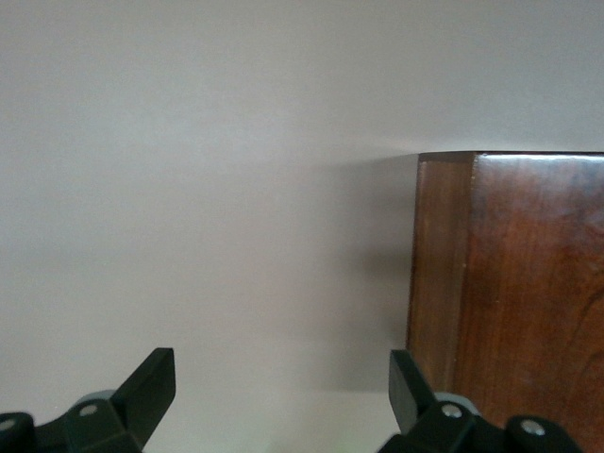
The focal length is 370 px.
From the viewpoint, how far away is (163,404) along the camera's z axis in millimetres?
139

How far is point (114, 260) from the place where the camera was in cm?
61.6

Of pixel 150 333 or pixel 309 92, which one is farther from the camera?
pixel 150 333

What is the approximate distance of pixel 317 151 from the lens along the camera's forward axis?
56.5 centimetres

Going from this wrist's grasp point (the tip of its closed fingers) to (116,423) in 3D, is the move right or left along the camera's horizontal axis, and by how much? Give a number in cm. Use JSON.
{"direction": "left", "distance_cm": 4.3}

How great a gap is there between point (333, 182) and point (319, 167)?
0.032 meters

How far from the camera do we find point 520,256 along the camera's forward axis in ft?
1.200

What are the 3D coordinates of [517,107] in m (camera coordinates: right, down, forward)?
(0.315, -0.183, 0.536)

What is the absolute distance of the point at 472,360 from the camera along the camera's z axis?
39.0 cm

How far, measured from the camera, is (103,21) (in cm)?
54.5

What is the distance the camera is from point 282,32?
1.756ft

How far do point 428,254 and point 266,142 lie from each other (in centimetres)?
29.2

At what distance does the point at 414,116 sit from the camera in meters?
0.547

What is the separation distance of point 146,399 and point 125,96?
56.1 cm

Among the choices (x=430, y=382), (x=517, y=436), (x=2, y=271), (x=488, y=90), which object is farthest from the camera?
(x=2, y=271)

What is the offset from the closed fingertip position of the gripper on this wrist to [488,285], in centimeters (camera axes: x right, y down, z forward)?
(19.9, -0.6, 20.9)

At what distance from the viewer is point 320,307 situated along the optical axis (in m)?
0.612

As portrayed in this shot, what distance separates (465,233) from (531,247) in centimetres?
6.6

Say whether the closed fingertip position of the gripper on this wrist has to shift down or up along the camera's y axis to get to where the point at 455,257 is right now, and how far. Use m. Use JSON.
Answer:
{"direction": "up", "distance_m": 0.033}

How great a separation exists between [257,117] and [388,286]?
13.38 inches

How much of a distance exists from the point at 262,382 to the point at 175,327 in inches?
7.15

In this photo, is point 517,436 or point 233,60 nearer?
point 517,436

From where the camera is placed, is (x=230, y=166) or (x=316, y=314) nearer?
(x=230, y=166)

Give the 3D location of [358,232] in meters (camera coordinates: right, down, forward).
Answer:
(0.085, 0.003, 0.585)

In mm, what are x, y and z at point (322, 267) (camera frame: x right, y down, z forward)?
(28, 60, 599)

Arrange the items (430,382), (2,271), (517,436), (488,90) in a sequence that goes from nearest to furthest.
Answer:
1. (517,436)
2. (430,382)
3. (488,90)
4. (2,271)

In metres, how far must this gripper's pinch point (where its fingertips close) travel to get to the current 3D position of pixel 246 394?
0.547
